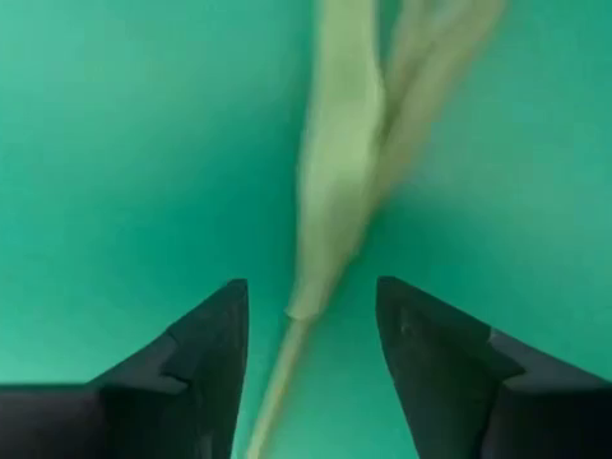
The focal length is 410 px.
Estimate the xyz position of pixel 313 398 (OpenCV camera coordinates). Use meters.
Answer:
(0.002, 0.059, 0.144)

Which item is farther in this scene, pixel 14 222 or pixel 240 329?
pixel 14 222

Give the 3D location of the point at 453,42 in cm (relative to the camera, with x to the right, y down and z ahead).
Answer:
(4.2, -5.3, 12.2)

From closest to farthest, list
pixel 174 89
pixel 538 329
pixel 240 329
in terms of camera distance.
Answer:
pixel 240 329
pixel 174 89
pixel 538 329

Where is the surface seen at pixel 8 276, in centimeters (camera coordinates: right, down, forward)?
(-9.9, 1.6, 12.8)

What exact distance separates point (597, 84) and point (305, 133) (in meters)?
0.09

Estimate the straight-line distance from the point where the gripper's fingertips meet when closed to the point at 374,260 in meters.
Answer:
0.04

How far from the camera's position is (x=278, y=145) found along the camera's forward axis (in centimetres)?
12.8

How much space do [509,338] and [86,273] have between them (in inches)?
4.77

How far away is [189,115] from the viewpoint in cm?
12.4

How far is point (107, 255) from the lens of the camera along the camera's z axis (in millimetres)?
130

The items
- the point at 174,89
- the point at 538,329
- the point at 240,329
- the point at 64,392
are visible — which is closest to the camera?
the point at 64,392

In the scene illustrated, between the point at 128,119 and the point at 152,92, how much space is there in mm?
11

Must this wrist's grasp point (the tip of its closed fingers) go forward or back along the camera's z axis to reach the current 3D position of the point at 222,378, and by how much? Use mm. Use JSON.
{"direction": "back", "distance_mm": 30}

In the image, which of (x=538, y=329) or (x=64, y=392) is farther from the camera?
(x=538, y=329)

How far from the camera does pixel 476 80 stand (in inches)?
5.03

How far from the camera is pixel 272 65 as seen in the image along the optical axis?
0.12 metres

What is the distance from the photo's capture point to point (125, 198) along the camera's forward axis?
12.7 cm

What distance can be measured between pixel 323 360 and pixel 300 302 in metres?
0.02

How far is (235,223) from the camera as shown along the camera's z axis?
0.13 meters

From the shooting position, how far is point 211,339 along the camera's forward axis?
70mm

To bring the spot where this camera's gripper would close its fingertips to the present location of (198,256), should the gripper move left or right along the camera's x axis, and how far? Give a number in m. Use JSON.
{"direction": "left", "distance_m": 0.035}

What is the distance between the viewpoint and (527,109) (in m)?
0.13

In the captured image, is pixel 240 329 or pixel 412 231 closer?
pixel 240 329

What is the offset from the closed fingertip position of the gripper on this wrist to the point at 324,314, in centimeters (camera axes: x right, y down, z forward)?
(0.6, 1.0, 2.8)

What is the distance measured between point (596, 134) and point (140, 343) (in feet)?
0.52

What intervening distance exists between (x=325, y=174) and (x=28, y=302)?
107mm
